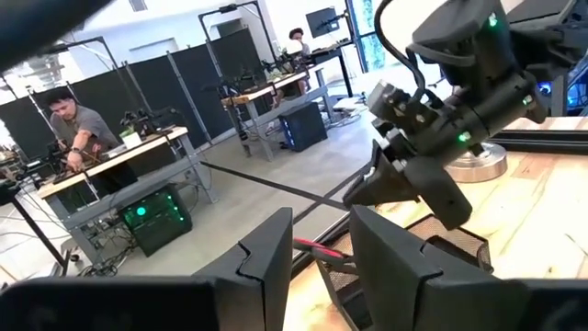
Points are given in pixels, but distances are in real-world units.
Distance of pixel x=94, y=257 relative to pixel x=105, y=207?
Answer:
About 0.47 m, straight-line.
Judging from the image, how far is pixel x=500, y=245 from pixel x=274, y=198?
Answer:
Looks like 2.42 m.
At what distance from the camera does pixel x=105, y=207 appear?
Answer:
Depth: 2.54 m.
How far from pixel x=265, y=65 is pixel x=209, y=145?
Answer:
I'd say 1.89 m.
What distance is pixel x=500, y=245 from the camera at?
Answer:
Around 0.44 m.
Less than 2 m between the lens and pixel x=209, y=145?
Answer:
No
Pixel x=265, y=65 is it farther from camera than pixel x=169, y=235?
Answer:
Yes
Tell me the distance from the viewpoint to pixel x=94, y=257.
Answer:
I'd say 2.58 m.
